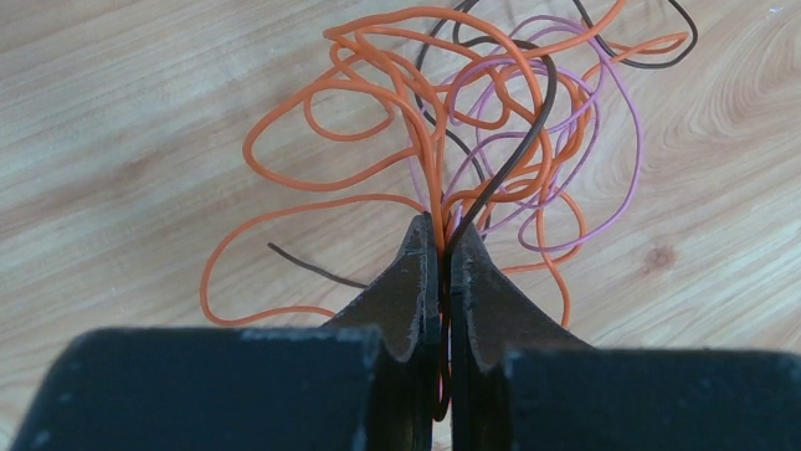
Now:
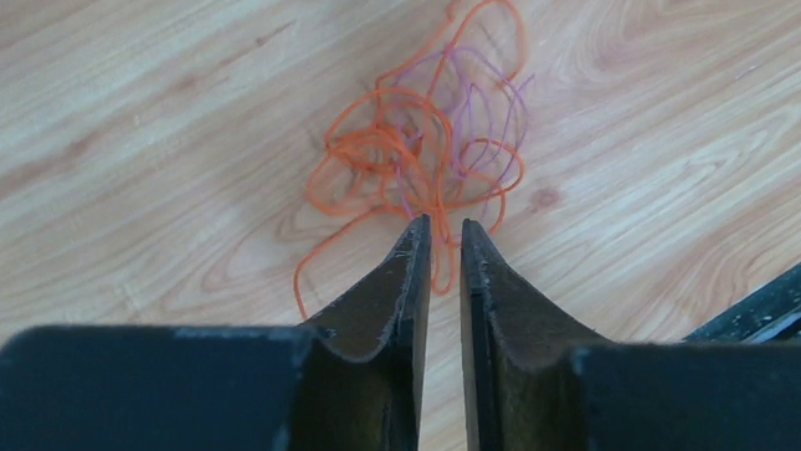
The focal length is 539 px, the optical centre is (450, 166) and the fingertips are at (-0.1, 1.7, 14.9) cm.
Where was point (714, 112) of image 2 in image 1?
out of view
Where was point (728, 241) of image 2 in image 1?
out of view
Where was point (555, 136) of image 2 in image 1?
[679, 191]
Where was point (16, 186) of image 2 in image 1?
[46, 215]
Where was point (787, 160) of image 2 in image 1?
out of view
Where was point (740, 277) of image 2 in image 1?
out of view
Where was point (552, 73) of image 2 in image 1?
[684, 122]
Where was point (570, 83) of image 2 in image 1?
[701, 135]
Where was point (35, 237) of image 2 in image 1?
[64, 281]
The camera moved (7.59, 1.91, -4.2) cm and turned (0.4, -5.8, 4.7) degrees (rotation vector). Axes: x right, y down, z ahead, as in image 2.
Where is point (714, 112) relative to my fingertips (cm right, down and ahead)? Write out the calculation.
Same point in image 1: out of view, so can't triangulate
Depth by eye: about 28.9 cm
Right of the camera = (x - centre x) * depth / focal length = (714 - 450) * 28.9 / 539 = 14.2 cm
Down from the camera = (y - centre y) * depth / focal length = (112 - 166) * 28.9 / 539 = -2.9 cm
From the fingertips = (right, down, depth) - fingertips = (14.2, -2.9, 28.9) - (-0.1, 1.7, 14.9) = (14.3, -4.6, 14.0) cm
Between the fingers? no
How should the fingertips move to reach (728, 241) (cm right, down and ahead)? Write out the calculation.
Same point in image 1: out of view, so can't triangulate
Depth by eye: about 30.1 cm
Right of the camera: about 15.7 cm
Down from the camera: about 4.2 cm
From the fingertips = (right, down, depth) - fingertips = (15.7, 4.2, 30.1) - (-0.1, 1.7, 14.9) = (15.8, 2.5, 15.2) cm
Between the fingers? no
